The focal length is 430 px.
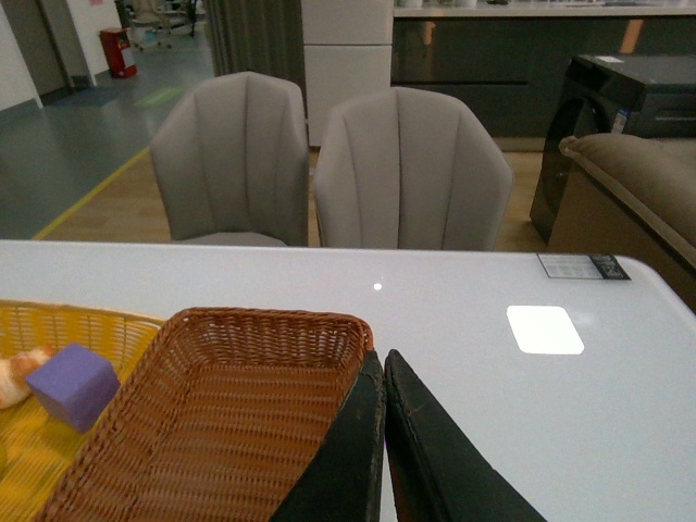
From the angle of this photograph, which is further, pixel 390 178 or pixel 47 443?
pixel 390 178

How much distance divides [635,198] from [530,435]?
0.968 m

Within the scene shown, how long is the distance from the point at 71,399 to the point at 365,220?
751 mm

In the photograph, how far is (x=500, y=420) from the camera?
485 millimetres

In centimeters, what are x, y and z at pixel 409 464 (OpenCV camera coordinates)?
(1.1, 3.4, 7.5)

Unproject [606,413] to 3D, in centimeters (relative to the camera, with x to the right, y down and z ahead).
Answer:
(29.8, 17.1, 49.7)

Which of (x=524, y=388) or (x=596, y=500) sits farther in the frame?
(x=524, y=388)

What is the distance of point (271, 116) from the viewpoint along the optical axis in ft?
3.583

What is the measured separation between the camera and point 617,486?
42.3 centimetres

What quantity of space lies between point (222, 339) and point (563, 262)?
0.588m

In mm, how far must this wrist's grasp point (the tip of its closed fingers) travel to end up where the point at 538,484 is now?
418

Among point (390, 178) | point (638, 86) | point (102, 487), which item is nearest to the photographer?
point (102, 487)

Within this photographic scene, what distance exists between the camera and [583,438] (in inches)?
18.45

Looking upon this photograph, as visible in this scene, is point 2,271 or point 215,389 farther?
point 2,271

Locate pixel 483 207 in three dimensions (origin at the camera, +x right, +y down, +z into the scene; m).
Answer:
(0.320, -0.140, 1.025)

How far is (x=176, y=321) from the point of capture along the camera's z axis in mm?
512

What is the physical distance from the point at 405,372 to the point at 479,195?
3.259 feet

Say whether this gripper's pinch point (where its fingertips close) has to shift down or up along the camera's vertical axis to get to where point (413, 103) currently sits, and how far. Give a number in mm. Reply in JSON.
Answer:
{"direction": "up", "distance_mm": 392}

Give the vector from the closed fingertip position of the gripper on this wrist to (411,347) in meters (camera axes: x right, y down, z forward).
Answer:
(0.075, 0.084, 0.471)

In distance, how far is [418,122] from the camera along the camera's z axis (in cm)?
98.9

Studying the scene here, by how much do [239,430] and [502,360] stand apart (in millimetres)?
338

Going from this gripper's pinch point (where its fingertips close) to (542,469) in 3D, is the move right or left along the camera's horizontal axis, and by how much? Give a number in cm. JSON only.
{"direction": "right", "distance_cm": 19.0}

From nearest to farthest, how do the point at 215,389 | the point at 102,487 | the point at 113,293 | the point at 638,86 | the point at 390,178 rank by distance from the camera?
the point at 102,487, the point at 215,389, the point at 113,293, the point at 390,178, the point at 638,86

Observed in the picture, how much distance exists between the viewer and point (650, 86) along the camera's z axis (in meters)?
1.409

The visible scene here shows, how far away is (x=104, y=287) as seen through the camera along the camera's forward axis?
690 millimetres

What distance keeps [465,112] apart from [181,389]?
0.845m

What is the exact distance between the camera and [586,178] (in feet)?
4.758
